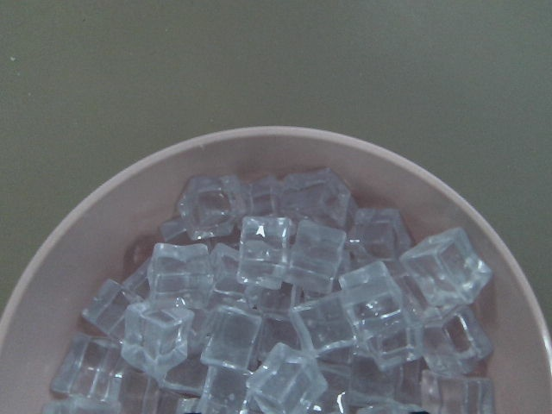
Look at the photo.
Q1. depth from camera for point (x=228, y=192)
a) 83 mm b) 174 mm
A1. b

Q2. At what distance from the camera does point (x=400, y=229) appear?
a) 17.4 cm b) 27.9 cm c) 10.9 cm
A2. a

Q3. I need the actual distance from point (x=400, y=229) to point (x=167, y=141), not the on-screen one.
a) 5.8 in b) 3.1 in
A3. a

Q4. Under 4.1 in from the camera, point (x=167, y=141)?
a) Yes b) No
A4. b

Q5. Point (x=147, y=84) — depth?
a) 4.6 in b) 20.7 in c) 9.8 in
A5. c

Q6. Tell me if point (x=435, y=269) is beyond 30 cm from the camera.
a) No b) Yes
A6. a

